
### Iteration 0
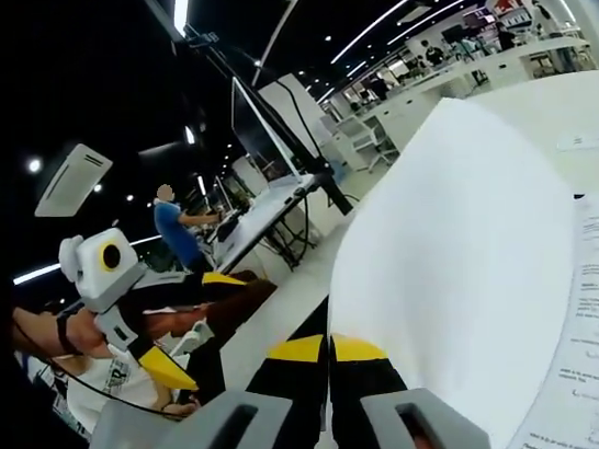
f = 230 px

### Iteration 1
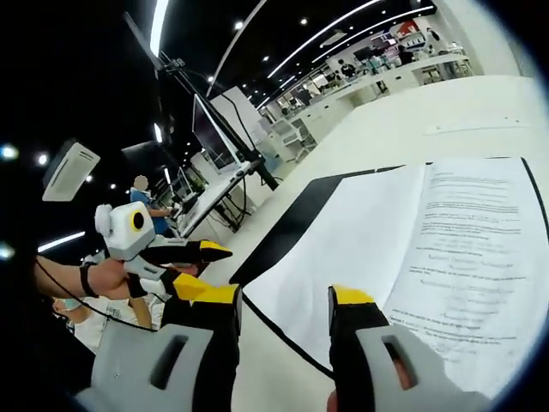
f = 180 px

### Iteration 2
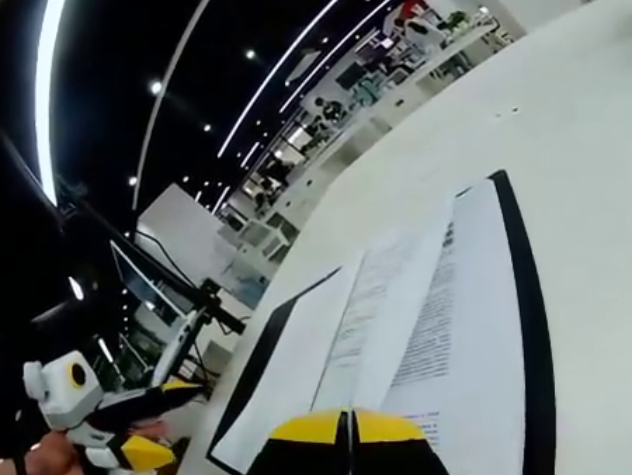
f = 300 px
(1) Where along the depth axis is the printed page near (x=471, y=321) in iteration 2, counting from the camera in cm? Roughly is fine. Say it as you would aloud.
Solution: Sixteen centimetres
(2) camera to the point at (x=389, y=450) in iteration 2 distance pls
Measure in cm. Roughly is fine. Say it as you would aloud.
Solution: Seven centimetres
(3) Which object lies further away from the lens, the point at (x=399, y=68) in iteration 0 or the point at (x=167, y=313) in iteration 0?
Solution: The point at (x=399, y=68) in iteration 0
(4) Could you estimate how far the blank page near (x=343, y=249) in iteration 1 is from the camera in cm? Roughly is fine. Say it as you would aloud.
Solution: Twenty-two centimetres
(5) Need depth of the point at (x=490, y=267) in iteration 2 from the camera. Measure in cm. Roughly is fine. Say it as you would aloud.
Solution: Eighteen centimetres
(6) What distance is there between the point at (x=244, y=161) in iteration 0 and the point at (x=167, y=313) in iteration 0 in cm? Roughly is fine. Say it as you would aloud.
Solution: Five hundred forty-eight centimetres
